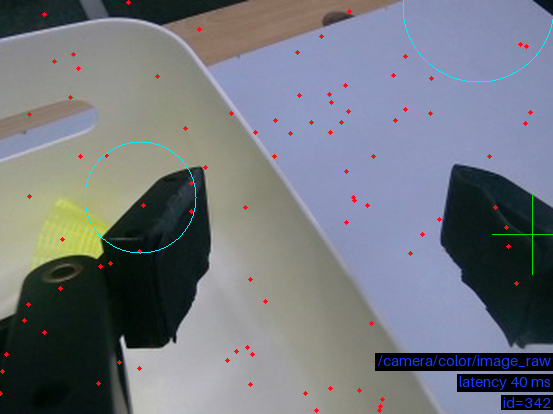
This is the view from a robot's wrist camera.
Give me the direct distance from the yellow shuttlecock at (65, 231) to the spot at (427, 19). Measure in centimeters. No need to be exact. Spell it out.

Forty-five centimetres.

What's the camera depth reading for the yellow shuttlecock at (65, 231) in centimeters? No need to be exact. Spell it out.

Twenty-two centimetres.

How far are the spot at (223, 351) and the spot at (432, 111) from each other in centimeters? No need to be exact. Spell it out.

Thirty centimetres.

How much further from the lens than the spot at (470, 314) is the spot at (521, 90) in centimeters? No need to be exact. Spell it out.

Twelve centimetres.

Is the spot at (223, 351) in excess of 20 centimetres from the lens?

Yes.

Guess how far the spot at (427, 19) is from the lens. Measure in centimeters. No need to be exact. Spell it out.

Forty-four centimetres.

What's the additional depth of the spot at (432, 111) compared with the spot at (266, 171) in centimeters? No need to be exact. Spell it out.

Twenty-two centimetres.

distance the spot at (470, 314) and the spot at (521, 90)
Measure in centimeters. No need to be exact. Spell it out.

Twenty-eight centimetres.

